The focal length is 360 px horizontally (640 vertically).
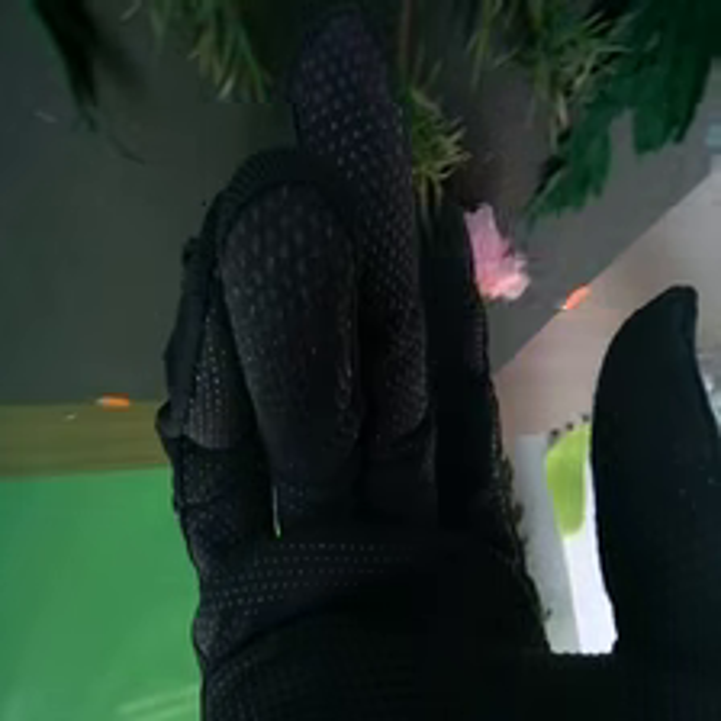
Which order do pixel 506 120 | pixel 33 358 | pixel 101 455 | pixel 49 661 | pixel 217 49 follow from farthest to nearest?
pixel 49 661 > pixel 101 455 > pixel 33 358 > pixel 506 120 > pixel 217 49

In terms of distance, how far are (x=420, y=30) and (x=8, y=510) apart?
4.508 feet

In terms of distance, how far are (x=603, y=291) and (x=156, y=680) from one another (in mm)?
1219

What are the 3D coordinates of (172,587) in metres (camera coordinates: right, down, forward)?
(-0.574, 0.386, 1.080)

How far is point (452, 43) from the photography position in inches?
4.64

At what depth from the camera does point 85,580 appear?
1.023 metres

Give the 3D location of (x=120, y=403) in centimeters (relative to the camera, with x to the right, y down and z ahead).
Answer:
(-17.2, 1.8, 25.5)

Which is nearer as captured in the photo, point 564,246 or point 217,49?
point 217,49

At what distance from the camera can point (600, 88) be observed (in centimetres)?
13.4

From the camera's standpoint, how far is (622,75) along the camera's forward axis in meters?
0.131

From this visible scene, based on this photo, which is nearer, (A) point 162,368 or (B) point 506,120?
(B) point 506,120

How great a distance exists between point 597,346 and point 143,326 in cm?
34.5

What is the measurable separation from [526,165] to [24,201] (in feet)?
0.657

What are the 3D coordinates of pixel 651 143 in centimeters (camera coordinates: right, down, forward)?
(11.2, -4.7, 14.0)

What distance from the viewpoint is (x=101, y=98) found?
0.376ft

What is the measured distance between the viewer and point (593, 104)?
0.139 metres

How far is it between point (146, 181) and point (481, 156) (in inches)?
5.22

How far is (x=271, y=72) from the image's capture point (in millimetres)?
117

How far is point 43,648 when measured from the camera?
0.967 m

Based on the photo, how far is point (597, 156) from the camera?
15.0 centimetres

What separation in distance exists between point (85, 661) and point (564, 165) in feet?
4.260

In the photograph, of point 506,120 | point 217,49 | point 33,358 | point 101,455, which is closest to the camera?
point 217,49

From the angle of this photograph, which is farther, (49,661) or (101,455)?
(49,661)
